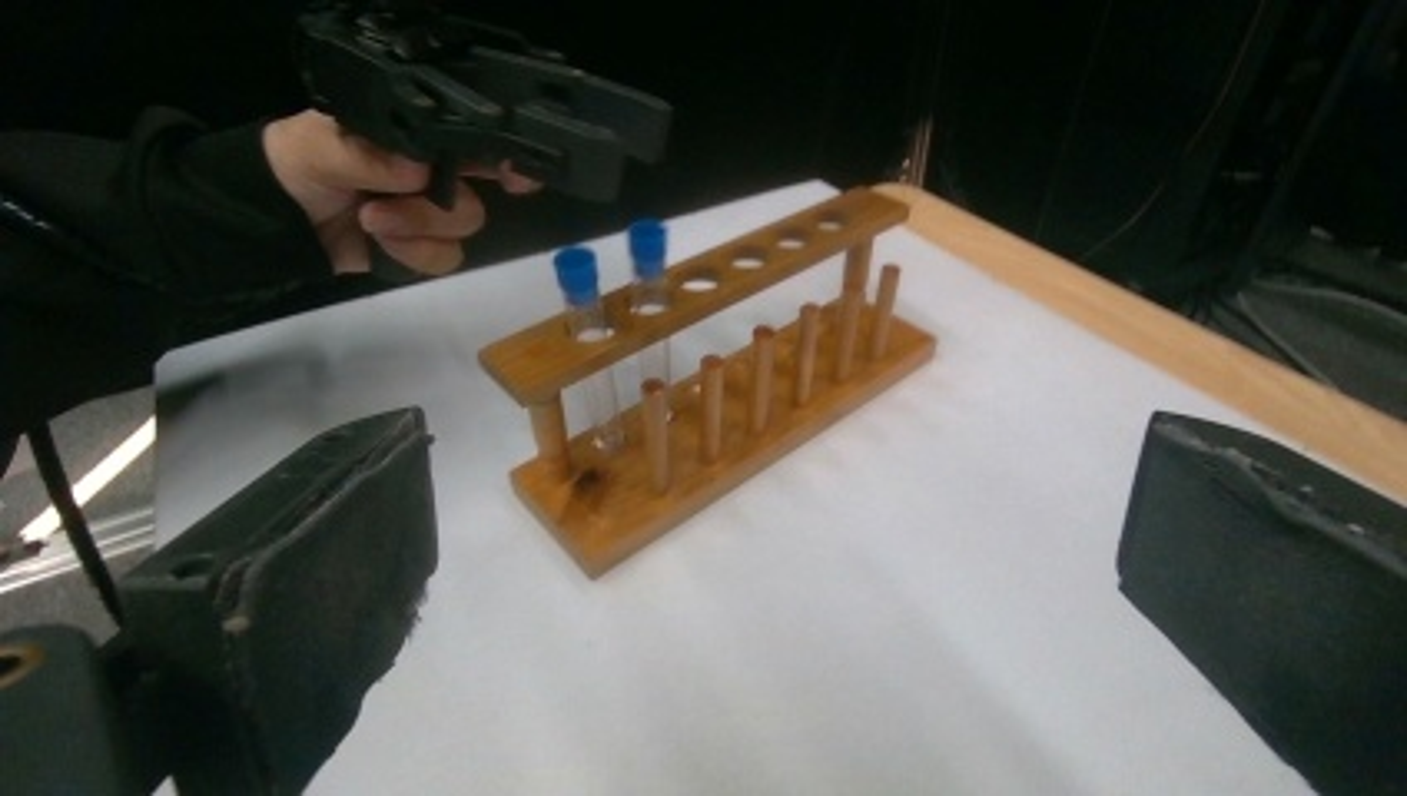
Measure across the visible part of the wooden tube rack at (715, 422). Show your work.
Actual size ≈ 20.6 cm
Edge pixels: (512, 473), (891, 312)
Apparent size = √((891 − 512)² + (473 − 312)²) = 412 px
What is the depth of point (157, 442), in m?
0.379
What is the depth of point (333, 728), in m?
0.070
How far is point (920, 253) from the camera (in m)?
0.522
